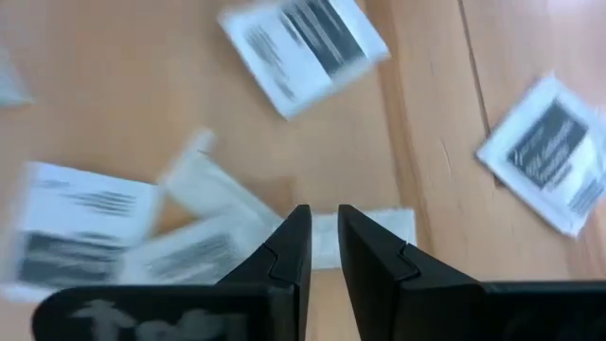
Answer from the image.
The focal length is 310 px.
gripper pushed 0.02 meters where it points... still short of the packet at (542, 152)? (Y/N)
Y
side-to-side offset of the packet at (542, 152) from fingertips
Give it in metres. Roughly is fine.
right: 0.10 meters
